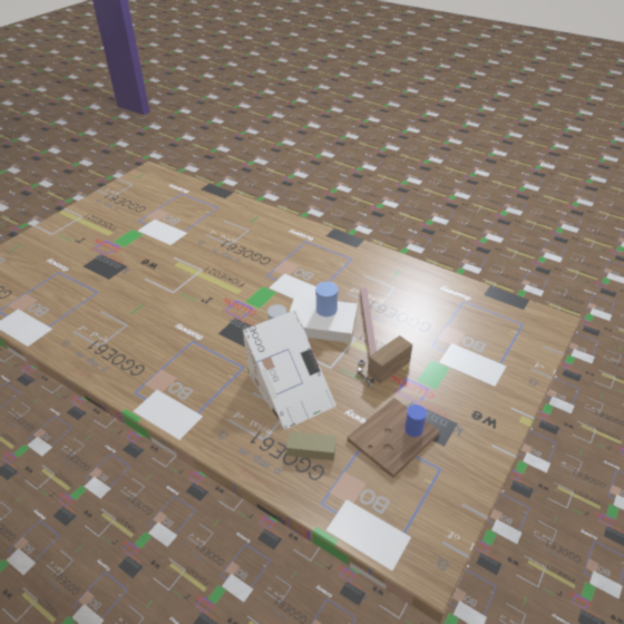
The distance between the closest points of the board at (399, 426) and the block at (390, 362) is 3.5 centimeters.
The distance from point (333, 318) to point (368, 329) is 5.9 centimeters.
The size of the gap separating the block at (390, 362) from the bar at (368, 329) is 1.0 centimeters.
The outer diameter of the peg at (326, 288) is 3.6 centimeters.
